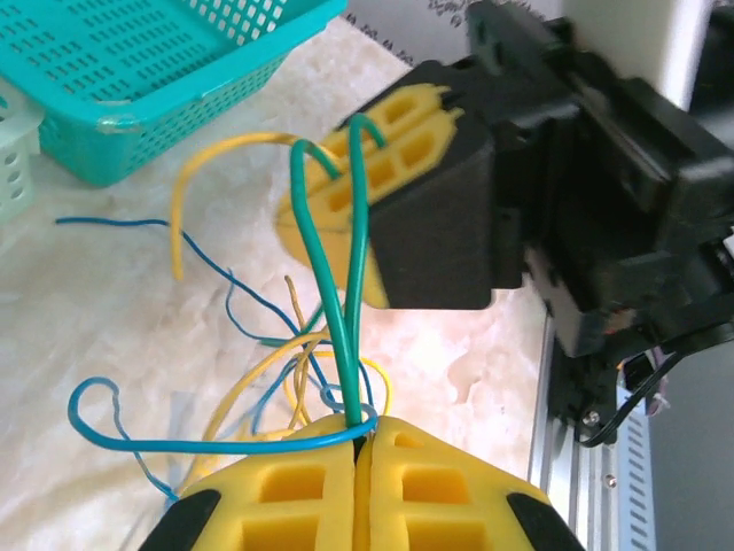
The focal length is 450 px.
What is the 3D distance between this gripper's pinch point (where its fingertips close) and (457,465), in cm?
2.7

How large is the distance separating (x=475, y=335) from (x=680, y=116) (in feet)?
0.996

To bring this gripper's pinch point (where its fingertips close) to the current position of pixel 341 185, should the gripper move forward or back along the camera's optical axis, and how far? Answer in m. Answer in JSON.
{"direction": "forward", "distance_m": 0.032}

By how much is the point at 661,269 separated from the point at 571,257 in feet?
0.071

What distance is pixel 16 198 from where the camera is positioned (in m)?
0.254

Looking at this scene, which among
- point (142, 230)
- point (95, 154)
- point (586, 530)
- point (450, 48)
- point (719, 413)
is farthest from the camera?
point (450, 48)

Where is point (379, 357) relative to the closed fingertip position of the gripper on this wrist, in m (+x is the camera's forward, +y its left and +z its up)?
(0.239, -0.014, -0.023)

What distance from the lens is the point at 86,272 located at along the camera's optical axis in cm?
27.1

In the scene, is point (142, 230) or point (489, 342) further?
point (489, 342)

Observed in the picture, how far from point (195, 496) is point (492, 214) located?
0.298ft

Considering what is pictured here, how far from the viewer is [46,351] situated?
0.242 meters

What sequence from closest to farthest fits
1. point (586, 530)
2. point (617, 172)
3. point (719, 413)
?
1. point (617, 172)
2. point (586, 530)
3. point (719, 413)

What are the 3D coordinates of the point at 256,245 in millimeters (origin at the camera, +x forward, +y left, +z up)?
(333, 76, 25)

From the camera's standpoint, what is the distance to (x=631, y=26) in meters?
0.107

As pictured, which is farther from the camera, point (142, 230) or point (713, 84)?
point (142, 230)

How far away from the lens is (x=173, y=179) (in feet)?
1.075

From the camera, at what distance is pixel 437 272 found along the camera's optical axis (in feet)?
0.415

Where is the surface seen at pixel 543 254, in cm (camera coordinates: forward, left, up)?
(12.9, -5.3, 0.7)

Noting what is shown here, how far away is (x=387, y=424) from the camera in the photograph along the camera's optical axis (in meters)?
0.089

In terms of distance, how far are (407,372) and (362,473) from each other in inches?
10.75

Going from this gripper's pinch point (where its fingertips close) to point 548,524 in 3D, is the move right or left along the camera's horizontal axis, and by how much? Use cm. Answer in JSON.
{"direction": "right", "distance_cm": 2.3}

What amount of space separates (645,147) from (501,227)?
0.040m

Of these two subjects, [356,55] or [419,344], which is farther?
[356,55]

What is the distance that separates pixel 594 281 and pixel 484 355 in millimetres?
282

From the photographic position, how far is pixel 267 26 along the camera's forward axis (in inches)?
15.20

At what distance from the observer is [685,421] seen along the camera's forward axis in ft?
1.499

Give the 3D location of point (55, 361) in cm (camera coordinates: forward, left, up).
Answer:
(24.2, 16.5, -4.4)
